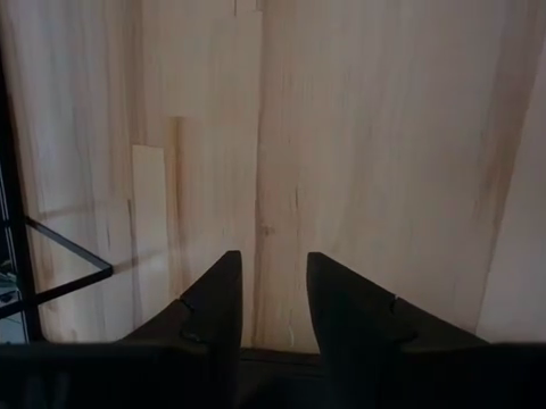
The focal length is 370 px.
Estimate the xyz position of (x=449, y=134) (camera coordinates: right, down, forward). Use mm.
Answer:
(84, -33, 183)

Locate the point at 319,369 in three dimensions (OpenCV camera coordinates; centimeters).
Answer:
(2.9, 10.5, 23.4)

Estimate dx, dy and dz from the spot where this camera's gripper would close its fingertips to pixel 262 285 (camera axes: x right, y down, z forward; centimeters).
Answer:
(-0.9, 3.9, 15.7)

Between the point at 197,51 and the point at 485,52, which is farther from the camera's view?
the point at 197,51

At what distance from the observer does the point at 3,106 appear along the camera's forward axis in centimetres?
43.3

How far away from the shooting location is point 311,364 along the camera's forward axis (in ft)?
0.80

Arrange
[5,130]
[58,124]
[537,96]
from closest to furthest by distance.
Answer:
1. [537,96]
2. [58,124]
3. [5,130]

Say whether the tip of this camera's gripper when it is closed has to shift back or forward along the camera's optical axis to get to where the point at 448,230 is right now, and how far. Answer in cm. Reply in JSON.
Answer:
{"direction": "forward", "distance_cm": 8.3}

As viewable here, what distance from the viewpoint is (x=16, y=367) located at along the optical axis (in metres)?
0.03

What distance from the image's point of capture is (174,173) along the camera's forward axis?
29.3 centimetres

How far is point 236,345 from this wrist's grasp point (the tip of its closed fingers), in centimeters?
3.0

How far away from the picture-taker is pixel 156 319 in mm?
64

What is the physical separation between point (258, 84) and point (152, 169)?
127 mm

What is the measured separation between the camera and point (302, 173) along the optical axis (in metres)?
0.23

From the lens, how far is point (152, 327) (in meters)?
0.06

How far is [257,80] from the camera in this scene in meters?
0.23

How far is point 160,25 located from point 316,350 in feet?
0.85

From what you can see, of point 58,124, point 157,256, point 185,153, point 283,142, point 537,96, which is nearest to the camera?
point 537,96

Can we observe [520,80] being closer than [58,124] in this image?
Yes

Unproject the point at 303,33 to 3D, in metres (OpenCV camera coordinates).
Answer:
(0.017, -0.097, 0.212)

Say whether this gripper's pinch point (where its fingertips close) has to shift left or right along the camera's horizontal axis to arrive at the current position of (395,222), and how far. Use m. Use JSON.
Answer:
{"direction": "right", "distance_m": 0.065}

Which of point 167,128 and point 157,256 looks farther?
point 157,256

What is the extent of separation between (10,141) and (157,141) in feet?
0.95

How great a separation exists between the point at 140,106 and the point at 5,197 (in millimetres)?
301

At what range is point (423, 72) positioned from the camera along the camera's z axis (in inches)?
7.24

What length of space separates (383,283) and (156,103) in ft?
0.70

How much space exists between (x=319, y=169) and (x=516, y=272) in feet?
0.36
